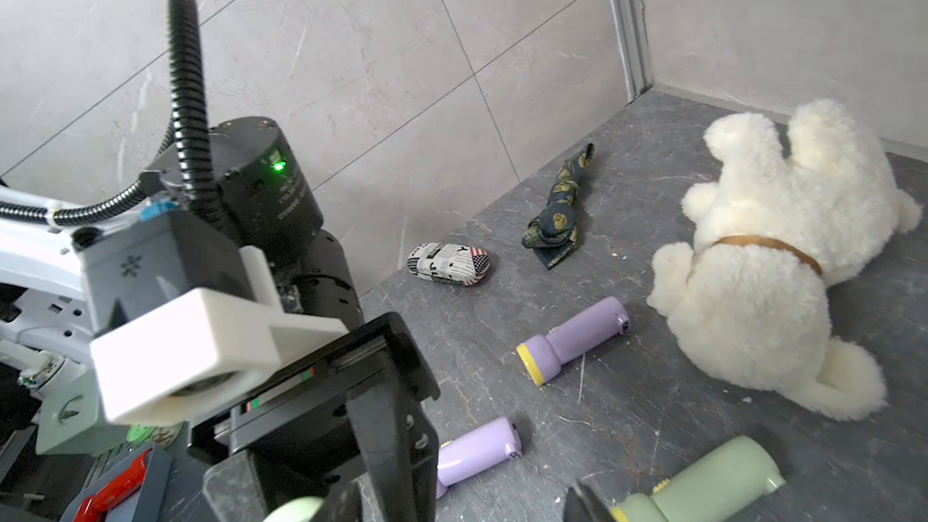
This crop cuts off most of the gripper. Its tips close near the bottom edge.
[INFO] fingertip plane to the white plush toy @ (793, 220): 9.5 inches.
